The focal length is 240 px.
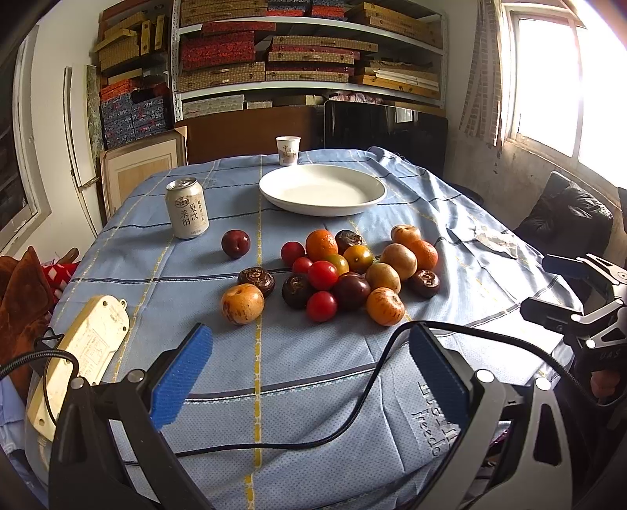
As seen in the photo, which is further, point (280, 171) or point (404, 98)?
point (404, 98)

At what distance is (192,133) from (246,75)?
482 millimetres

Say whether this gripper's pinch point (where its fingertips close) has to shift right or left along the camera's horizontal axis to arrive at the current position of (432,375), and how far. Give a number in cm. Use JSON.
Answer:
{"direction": "right", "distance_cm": 4.8}

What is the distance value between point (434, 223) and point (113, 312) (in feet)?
1.632

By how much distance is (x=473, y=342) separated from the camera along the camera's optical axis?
197 mm

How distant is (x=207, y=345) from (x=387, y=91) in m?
1.799

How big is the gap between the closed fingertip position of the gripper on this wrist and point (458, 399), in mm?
88

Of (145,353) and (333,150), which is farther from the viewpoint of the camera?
(333,150)

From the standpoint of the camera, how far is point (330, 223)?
40.5cm

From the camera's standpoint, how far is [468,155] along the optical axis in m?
1.379

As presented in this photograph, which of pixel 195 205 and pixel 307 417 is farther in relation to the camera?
pixel 195 205

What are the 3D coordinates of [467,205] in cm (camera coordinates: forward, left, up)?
(48.3, -38.0, 12.7)

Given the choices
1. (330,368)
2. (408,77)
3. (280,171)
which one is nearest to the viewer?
(330,368)

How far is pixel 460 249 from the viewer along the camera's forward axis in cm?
35.4

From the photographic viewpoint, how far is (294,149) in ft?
2.141

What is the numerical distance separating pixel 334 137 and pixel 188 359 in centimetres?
151.5

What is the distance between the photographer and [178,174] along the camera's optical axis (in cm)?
65.2

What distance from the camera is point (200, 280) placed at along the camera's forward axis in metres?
0.290

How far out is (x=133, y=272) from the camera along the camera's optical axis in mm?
293

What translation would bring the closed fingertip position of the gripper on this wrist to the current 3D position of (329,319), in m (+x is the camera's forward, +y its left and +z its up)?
(0.110, -0.020, -0.027)

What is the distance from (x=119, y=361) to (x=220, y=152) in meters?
1.412

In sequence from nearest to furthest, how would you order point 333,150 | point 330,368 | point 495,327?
point 330,368 → point 495,327 → point 333,150

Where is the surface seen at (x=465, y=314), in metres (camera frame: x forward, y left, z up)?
(0.239, -0.185, -0.066)

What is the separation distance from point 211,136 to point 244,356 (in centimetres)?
144.8

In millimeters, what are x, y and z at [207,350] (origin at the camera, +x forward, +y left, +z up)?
(102, 49, -44)

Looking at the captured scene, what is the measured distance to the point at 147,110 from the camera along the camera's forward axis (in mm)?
1081

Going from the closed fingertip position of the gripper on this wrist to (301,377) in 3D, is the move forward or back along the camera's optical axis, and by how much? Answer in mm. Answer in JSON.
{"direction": "forward", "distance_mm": 50}
